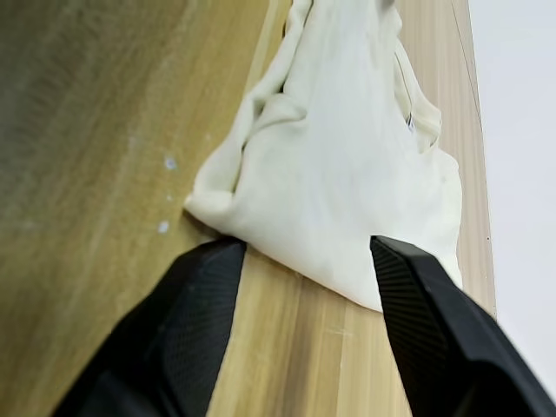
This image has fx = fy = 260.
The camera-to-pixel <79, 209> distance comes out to 7 centimeters.
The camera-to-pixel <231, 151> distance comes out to 10 centimeters.
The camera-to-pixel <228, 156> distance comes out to 10 centimeters.
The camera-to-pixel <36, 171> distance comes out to 7 centimeters.
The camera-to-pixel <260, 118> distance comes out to 11 centimeters.
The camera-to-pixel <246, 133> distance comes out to 10 centimeters.
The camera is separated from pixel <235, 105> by 11 centimeters.
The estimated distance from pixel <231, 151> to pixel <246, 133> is 1 centimeter.
